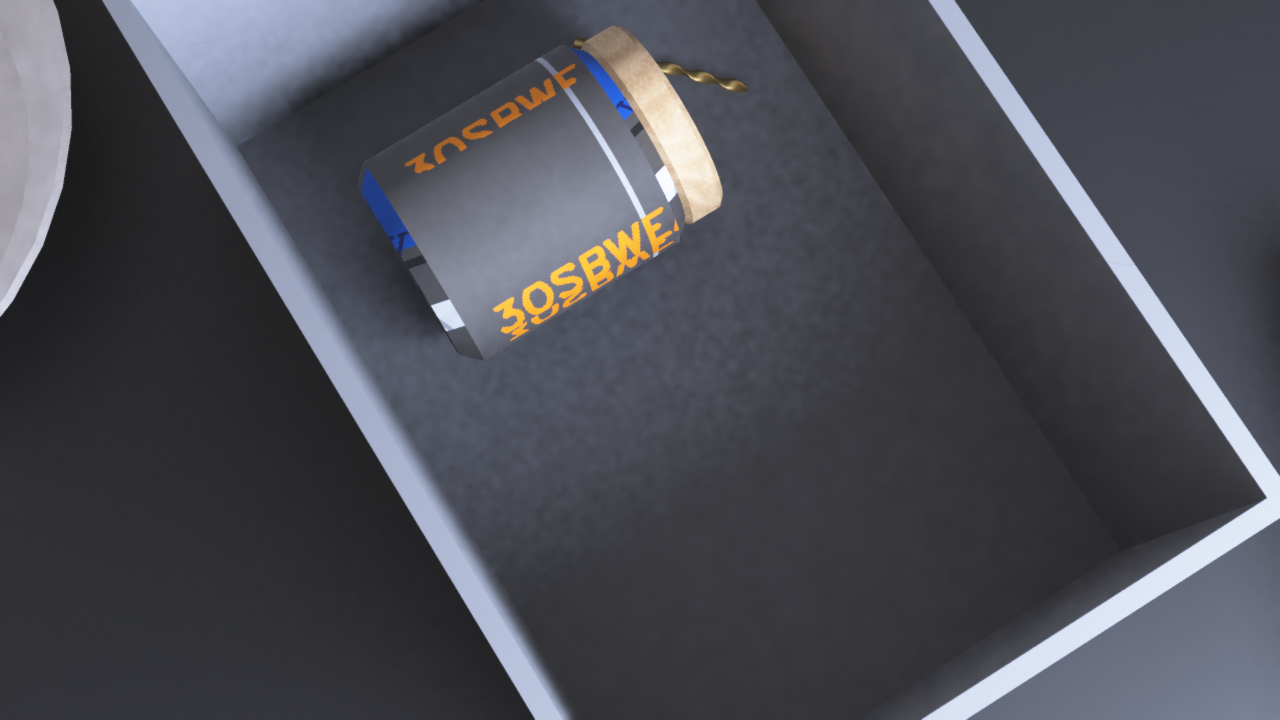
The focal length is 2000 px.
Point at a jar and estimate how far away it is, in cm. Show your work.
Pixel: (542, 190)
Edges: (407, 271), (683, 105)
Size in pixels = √((683 − 407)² + (271 − 105)²) = 322 px
Physical size ≈ 10.3 cm
Depth = focal length × physical size ÷ size in pixels = 2000 × 10.3 ÷ 322 = 64.0 cm
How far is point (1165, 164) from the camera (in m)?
0.720
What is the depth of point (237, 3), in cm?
61.6
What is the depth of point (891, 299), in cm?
70.9
